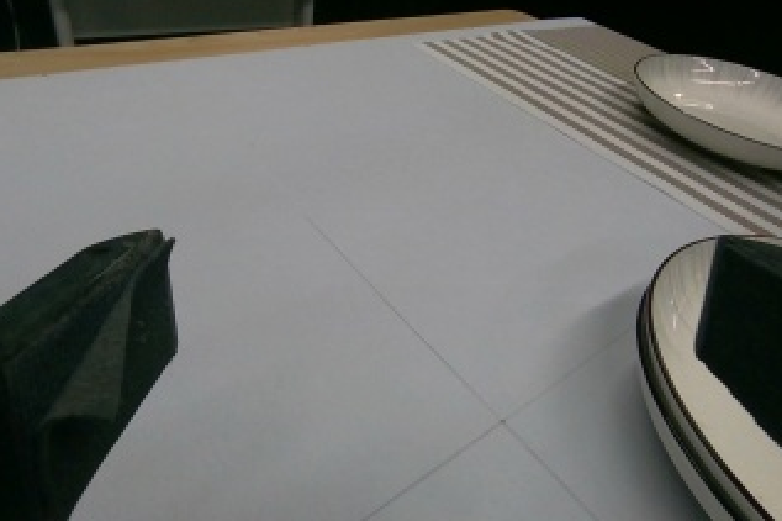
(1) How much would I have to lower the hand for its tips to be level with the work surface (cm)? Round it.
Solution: 10 cm
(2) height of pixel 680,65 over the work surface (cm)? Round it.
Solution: 3 cm
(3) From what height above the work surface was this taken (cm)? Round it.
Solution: 17 cm
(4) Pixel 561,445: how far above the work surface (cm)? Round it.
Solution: 0 cm
